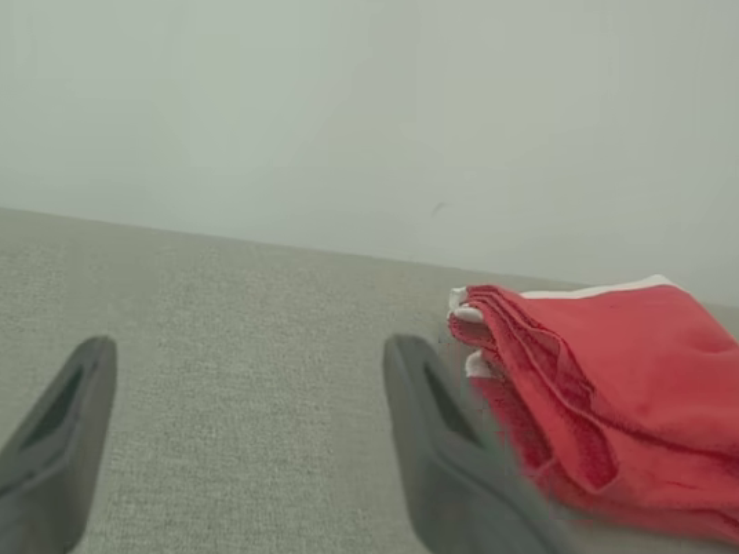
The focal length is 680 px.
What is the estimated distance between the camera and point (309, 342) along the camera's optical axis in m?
0.349

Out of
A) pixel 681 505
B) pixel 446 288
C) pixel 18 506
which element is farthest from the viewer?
pixel 446 288

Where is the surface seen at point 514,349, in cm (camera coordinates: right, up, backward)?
(6.5, -3.4, -31.8)

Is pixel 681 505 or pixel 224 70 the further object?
pixel 224 70

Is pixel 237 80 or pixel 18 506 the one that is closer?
pixel 18 506

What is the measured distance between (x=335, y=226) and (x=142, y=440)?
433 millimetres

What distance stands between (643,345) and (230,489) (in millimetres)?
199

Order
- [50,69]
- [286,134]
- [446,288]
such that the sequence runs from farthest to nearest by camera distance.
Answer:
[286,134], [50,69], [446,288]

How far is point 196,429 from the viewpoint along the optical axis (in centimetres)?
26.4

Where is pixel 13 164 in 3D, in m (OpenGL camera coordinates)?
(-0.319, 0.104, -0.567)

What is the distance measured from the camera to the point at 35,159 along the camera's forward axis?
57.0cm

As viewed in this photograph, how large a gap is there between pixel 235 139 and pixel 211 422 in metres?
0.388

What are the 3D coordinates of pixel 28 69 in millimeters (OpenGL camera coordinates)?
(-288, 179, -542)

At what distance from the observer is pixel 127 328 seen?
1.042 ft

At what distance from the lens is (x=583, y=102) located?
2.198 feet

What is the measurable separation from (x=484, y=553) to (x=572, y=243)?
0.685 meters

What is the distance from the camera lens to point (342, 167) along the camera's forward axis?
0.642 meters

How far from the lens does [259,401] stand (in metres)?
0.291

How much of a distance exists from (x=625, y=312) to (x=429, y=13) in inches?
13.80

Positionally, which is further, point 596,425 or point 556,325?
point 556,325

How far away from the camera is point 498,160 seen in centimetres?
67.4

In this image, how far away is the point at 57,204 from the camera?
0.590 m

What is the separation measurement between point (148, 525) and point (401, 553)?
92 millimetres
